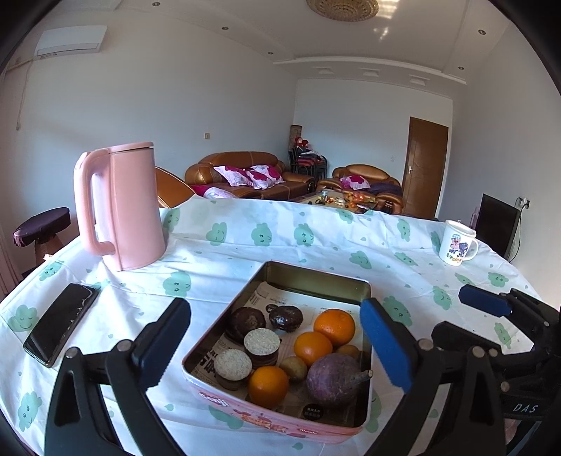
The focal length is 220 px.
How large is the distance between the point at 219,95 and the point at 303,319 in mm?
3338

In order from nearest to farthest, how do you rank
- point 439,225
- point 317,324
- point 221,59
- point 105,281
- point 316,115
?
point 317,324 < point 105,281 < point 439,225 < point 221,59 < point 316,115

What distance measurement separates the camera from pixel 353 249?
0.45m

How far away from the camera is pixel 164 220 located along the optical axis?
446mm

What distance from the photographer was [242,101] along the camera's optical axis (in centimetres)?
299.6

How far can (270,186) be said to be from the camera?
2.97 m

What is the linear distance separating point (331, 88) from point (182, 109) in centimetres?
334.2

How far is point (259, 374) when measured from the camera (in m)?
0.15

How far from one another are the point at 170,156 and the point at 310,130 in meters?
3.28

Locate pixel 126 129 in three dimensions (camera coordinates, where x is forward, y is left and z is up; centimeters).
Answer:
(166.9, 159.2, 118.2)

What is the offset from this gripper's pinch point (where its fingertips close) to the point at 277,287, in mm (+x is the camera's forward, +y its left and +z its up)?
(182, -5, -36)

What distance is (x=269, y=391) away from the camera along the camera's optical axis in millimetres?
142

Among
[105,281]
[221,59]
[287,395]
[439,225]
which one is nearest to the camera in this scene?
[287,395]

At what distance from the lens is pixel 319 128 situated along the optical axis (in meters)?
4.23

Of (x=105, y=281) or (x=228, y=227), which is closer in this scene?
(x=105, y=281)

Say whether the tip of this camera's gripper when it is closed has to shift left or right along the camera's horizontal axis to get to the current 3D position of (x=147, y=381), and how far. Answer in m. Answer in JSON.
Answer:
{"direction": "left", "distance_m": 0.046}

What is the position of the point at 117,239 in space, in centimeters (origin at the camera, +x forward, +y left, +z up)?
(29.0, 26.5, 0.2)

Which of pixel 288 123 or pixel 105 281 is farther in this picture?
pixel 288 123

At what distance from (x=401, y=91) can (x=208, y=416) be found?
513.1 cm

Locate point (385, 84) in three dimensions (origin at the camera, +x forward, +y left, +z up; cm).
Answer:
(316.3, -233.7, 325.9)

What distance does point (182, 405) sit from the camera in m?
0.14

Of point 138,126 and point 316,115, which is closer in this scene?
point 138,126

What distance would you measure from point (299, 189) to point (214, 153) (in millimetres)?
1425

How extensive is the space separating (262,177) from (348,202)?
4.324 ft

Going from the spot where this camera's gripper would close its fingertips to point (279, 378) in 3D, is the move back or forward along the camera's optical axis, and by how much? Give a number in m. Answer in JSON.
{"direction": "forward", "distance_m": 0.022}

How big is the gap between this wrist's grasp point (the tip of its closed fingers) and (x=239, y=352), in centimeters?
8.2

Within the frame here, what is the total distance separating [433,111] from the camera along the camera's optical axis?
2.86m
